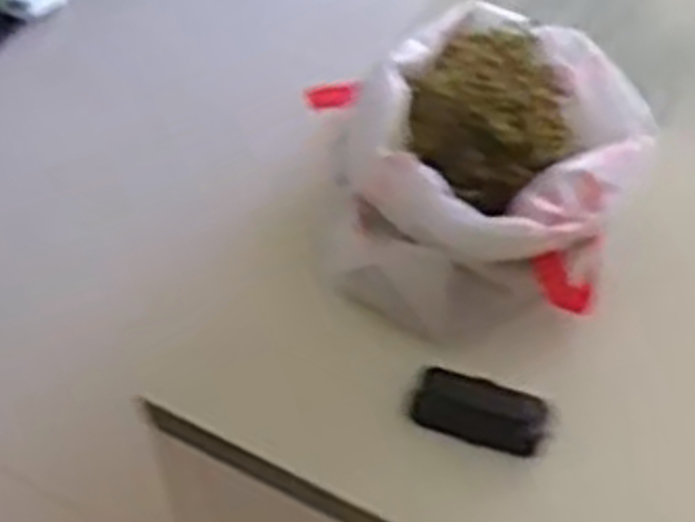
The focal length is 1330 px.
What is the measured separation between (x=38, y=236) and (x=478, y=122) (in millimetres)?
761

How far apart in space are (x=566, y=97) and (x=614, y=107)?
0.169ft

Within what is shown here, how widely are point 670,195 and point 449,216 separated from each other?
0.931ft

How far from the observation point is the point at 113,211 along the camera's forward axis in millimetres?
1582

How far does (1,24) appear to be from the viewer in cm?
216.0

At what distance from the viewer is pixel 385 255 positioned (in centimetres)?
109.0

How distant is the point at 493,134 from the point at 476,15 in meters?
0.168

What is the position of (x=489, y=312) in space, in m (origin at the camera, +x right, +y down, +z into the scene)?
(0.119, 0.043, 1.127)

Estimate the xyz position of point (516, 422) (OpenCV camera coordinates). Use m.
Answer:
(0.128, 0.123, 1.017)

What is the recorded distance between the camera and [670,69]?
4.623 feet

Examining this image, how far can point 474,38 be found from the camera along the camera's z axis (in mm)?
1175

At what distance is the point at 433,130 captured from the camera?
1.075m

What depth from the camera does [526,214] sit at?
3.419ft

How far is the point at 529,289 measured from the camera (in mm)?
1088

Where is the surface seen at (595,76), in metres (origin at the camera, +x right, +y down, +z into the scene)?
(0.225, -0.168, 1.225)

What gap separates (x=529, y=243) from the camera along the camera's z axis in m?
1.049
